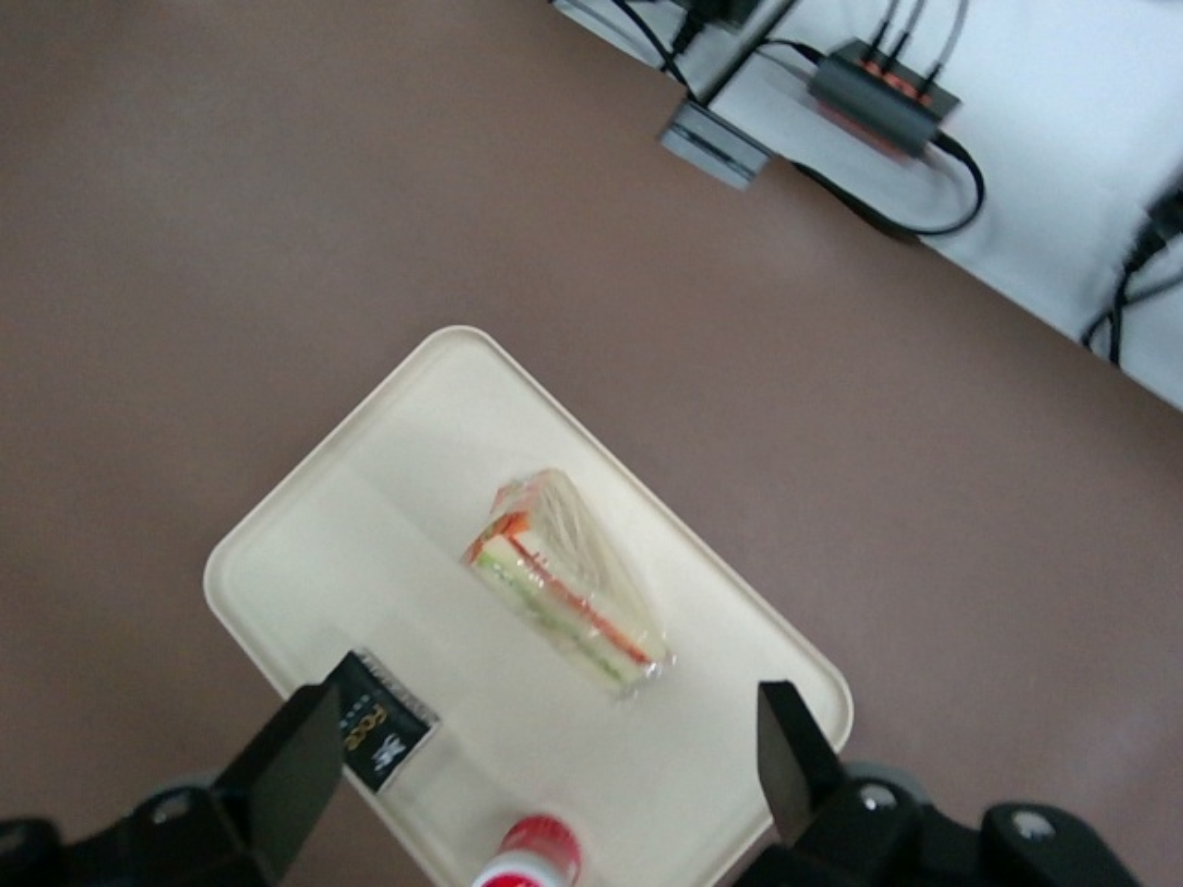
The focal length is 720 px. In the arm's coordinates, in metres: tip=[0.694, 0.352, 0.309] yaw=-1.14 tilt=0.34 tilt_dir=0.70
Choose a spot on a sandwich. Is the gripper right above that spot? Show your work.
Sandwich: pixel (566, 584)
Where the gripper would land: (635, 624)
Gap right in the picture ≈ -0.033 m
Gap up in the picture ≈ 0.025 m
Picture right, in the arm's axes = (cos(yaw), sin(yaw)) = (cos(-1.14), sin(-1.14)) = (0.418, -0.909)
Picture up, in the arm's axes = (-sin(yaw), cos(yaw)) = (0.909, 0.418)
Move = gap right * picture right + gap up * picture up = -0.033 * (0.418, -0.909) + 0.025 * (0.909, 0.418) = (0.009, 0.040) m
New position = tip + move = (0.694, 0.352) + (0.009, 0.040) = (0.703, 0.392) m
Length of the move = sqrt(0.009^2 + 0.040^2) = 0.041 m
Lined up (within 0.02 m)? 0.041 >= 0.02, so no
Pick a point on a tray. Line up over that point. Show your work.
Tray: pixel (352, 536)
Where the gripper would land: (635, 624)
Gap right in the picture ≈ -0.193 m
Gap up in the picture ≈ 0.061 m
Picture right, in the arm's axes = (cos(yaw), sin(yaw)) = (cos(-1.14), sin(-1.14)) = (0.418, -0.909)
Picture up, in the arm's axes = (-sin(yaw), cos(yaw)) = (0.909, 0.418)
Move = gap right * picture right + gap up * picture up = -0.193 * (0.418, -0.909) + 0.061 * (0.909, 0.418) = (-0.025, 0.201) m
New position = tip + move = (0.694, 0.352) + (-0.025, 0.201) = (0.669, 0.553) m
Length of the move = sqrt((-0.025)^2 + 0.201^2) = 0.203 m
Already lined up (within 0.02 m)? 0.203 >= 0.02, so no
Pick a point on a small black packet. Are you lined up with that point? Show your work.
Small black packet: pixel (378, 725)
Where the gripper would land: (635, 624)
Gap right in the picture ≈ -0.161 m
Gap up in the picture ≈ -0.057 m
Picture right, in the arm's axes = (cos(yaw), sin(yaw)) = (cos(-1.14), sin(-1.14)) = (0.418, -0.909)
Picture up, in the arm's axes = (-sin(yaw), cos(yaw)) = (0.909, 0.418)
Move = gap right * picture right + gap up * picture up = -0.161 * (0.418, -0.909) + (-0.057) * (0.909, 0.418) = (-0.119, 0.123) m
New position = tip + move = (0.694, 0.352) + (-0.119, 0.123) = (0.575, 0.475) m
Length of the move = sqrt((-0.119)^2 + 0.123^2) = 0.171 m
Lined up (within 0.02 m)? 0.171 >= 0.02, so no
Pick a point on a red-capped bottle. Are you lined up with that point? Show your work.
Red-capped bottle: pixel (536, 856)
Where the gripper would land: (635, 624)
Gap right in the picture ≈ -0.054 m
Gap up in the picture ≈ -0.118 m
Picture right, in the arm's axes = (cos(yaw), sin(yaw)) = (cos(-1.14), sin(-1.14)) = (0.418, -0.909)
Picture up, in the arm's axes = (-sin(yaw), cos(yaw)) = (0.909, 0.418)
Move = gap right * picture right + gap up * picture up = -0.054 * (0.418, -0.909) + (-0.118) * (0.909, 0.418) = (-0.130, 0.000) m
New position = tip + move = (0.694, 0.352) + (-0.130, 0.000) = (0.564, 0.352) m
Length of the move = sqrt((-0.130)^2 + 0.000^2) = 0.130 m
Lined up (within 0.02 m)? 0.130 >= 0.02, so no
